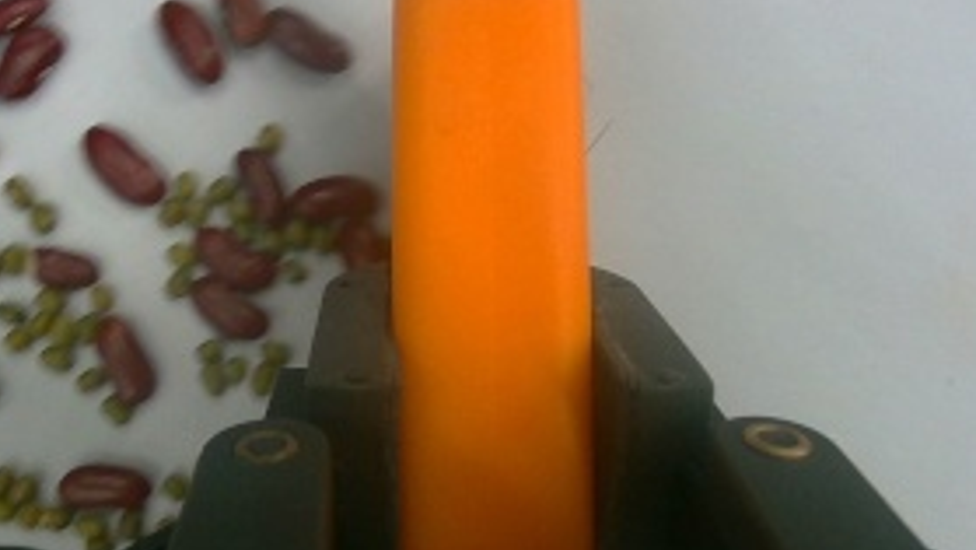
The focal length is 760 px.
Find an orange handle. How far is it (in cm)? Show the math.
Location: (488, 113)
Opposite edges: (397, 337), (589, 335)
Size in pixels = sqrt((589 - 397)^2 + (337 - 335)^2) = 192 px
Actual size: about 1.9 cm
Depth = focal length * actual size / size in pixels = 760 * 1.9 / 192 = 7.5 cm
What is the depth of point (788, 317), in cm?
16.4
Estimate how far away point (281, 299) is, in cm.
13.9
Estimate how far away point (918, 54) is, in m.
0.176
